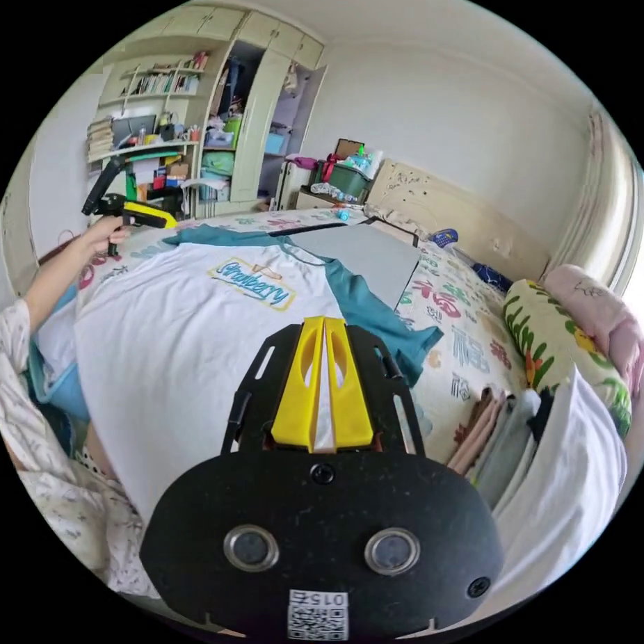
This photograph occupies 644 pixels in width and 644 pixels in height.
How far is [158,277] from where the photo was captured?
415 millimetres

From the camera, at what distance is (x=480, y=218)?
167.3 centimetres

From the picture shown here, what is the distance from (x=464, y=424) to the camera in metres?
0.342

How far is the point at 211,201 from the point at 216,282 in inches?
108.58

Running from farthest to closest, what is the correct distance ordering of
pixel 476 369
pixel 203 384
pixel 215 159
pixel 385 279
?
pixel 215 159
pixel 385 279
pixel 476 369
pixel 203 384

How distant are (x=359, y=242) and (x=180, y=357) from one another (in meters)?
0.997

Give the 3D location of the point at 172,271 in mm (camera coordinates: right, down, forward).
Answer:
(-412, -139, 444)

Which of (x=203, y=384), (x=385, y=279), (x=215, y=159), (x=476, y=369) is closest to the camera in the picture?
(x=203, y=384)

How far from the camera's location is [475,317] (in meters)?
0.777

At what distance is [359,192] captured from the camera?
2.211 metres

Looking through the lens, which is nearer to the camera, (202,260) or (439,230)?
(202,260)

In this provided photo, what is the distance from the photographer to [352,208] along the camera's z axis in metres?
1.872

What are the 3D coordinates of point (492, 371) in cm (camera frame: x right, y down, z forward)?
(57.8, 16.7, 50.7)

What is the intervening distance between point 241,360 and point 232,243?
49.7cm

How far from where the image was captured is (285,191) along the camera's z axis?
239.1cm

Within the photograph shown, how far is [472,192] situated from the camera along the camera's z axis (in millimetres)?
1608

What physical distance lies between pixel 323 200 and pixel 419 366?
7.074 feet

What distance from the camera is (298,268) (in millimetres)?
600

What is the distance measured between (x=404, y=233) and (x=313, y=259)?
146.1 cm

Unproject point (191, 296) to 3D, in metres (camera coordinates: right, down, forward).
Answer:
(-0.302, -0.059, 0.400)

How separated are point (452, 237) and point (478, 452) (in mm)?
2367

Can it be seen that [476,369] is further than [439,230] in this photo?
No

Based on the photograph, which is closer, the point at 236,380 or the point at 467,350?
the point at 236,380
